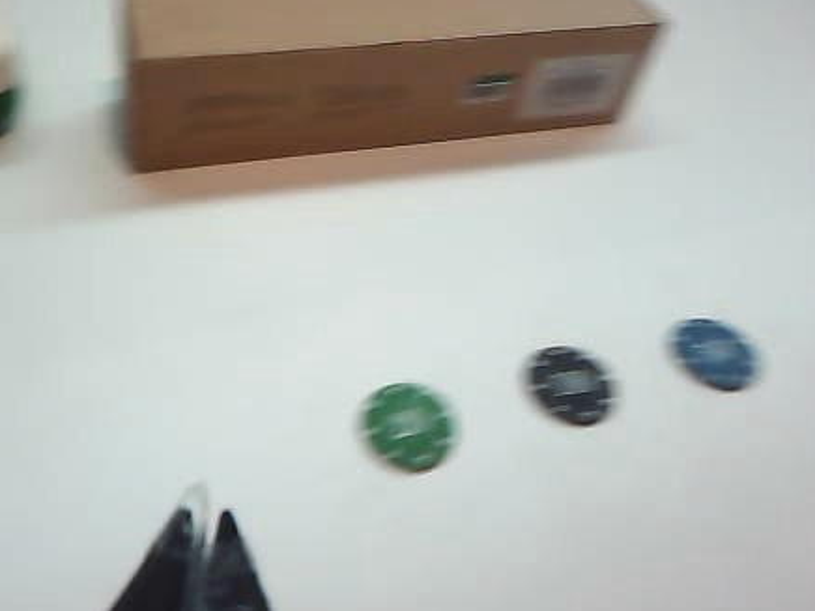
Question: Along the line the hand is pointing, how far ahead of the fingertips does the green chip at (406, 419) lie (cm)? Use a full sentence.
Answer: The fingertips would draw even with the green chip at (406, 419) after a forward move of 19.6 cm.

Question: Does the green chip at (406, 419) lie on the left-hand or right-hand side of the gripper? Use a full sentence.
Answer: With respect to the fingers, the green chip at (406, 419) is located on the right.

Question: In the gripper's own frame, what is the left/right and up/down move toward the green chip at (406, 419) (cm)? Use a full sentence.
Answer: The in-plane displacement from the gripper axis to the green chip at (406, 419) amounts to 5.7 cm right and 16.4 cm down.

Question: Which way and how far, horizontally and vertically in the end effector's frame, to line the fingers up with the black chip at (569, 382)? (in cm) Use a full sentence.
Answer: To center the black chip at (569, 382) on the tool axis, the gripper moves 13.0 cm right and 16.4 cm down.

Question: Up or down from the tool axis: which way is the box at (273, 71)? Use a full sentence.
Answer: In gripper coordinates, pointing straight at the box at (273, 71) requires the gripper to move down.

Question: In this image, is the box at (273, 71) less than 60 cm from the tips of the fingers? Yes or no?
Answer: Yes

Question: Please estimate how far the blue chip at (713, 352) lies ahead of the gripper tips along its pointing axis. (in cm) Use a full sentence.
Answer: The fingertips would draw even with the blue chip at (713, 352) after a forward move of 24.3 cm.

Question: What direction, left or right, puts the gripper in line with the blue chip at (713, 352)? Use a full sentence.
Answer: To center on the blue chip at (713, 352), the arm must translate right.

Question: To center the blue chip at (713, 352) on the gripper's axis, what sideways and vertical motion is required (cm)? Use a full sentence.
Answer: To center the blue chip at (713, 352) on the tool axis, the gripper moves 20.1 cm right and 16.5 cm down.

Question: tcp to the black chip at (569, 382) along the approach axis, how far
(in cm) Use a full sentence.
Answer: In the pointing direction, the distance still to close between the jaws and the black chip at (569, 382) is 22.0 cm.

